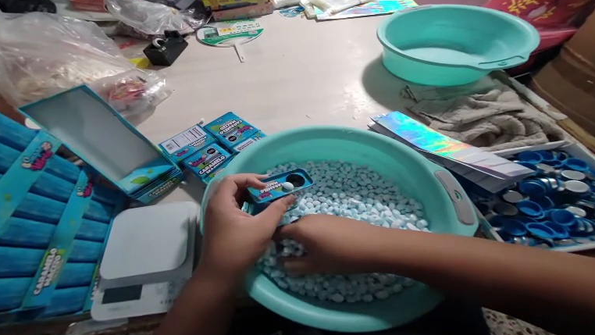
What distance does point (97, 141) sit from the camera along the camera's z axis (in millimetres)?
369

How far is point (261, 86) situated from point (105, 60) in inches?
16.39

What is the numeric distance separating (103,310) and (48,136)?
319 mm

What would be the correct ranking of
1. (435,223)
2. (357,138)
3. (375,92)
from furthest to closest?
(375,92) → (357,138) → (435,223)

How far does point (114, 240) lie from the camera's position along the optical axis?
394 millimetres

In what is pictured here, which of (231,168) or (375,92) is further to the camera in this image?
(375,92)

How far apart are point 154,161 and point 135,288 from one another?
0.240m

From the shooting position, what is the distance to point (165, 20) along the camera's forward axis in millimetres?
657

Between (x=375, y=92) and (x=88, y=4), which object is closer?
(x=375, y=92)

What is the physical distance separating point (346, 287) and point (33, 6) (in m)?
1.208

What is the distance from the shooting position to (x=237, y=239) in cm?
25.4

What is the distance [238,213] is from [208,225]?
0.107 feet

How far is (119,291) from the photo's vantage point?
381 mm

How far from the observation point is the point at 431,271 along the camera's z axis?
0.267 meters

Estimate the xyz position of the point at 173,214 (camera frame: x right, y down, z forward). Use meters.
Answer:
(-0.203, 0.097, 0.415)

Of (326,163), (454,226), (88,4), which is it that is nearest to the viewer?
(454,226)

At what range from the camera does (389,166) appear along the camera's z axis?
16.40 inches

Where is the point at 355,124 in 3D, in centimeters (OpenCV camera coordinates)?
(12.2, -12.2, 52.1)

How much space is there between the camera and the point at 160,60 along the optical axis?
631mm

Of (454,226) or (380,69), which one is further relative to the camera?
(380,69)

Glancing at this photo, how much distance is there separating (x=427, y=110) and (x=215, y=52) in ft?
2.065

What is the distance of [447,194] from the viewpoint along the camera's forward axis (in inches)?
13.42

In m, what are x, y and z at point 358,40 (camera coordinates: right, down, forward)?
(0.185, -0.504, 0.679)
